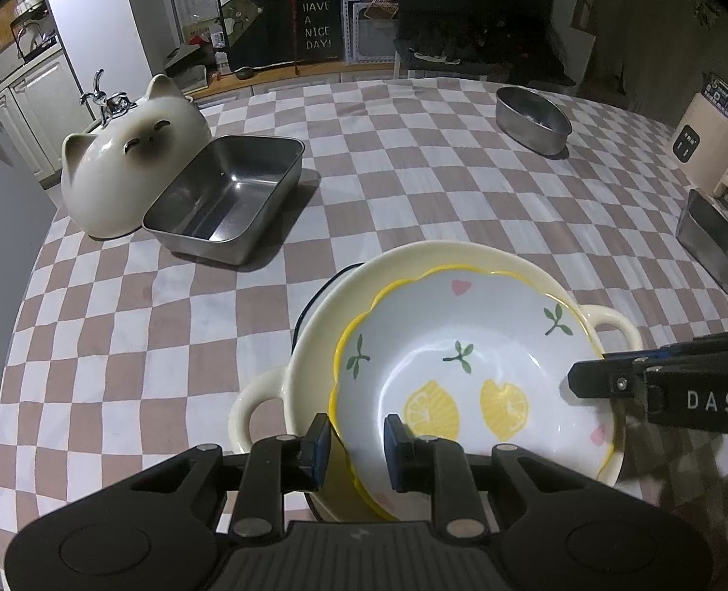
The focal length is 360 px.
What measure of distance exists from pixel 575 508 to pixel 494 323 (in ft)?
0.480

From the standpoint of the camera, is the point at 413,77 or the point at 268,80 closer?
the point at 413,77

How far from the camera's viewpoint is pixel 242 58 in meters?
1.551

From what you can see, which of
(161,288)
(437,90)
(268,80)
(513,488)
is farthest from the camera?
(268,80)

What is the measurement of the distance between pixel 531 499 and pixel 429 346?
13.7 cm

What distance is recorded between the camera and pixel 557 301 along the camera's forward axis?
183 mm

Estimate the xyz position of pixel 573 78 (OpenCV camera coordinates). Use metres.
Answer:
(1.348, -1.470, 1.746)

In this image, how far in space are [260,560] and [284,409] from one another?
106 mm

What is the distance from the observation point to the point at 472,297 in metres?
0.197

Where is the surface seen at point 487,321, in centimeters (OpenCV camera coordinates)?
(7.0, 1.4, 19.7)

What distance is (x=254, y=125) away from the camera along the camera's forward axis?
0.395 meters

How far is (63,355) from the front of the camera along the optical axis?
22.5 cm

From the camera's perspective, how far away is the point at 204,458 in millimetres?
80

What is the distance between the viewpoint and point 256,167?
0.323 m

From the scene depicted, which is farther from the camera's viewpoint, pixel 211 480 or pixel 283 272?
pixel 283 272

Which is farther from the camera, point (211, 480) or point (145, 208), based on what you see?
point (145, 208)

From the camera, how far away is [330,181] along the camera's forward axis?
330 millimetres

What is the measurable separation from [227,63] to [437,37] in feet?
3.546

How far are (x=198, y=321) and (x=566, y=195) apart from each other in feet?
1.225

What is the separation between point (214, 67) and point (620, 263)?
85.88 inches

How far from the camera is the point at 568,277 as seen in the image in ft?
0.894

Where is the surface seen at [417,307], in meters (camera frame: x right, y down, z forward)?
(0.029, 0.007, 0.197)

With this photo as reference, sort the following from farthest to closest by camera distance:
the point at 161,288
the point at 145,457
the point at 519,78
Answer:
the point at 519,78 → the point at 161,288 → the point at 145,457
